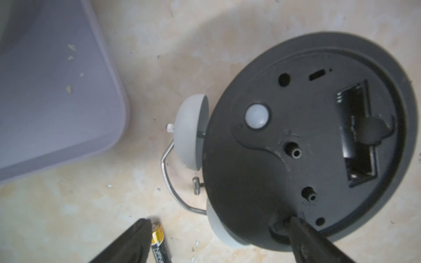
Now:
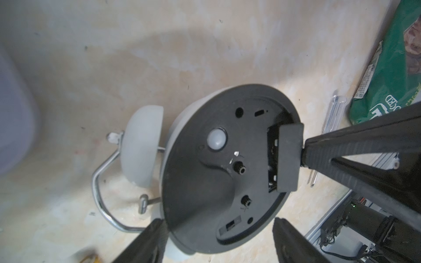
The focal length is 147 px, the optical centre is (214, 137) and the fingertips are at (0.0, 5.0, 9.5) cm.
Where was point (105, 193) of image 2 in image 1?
[170, 173]
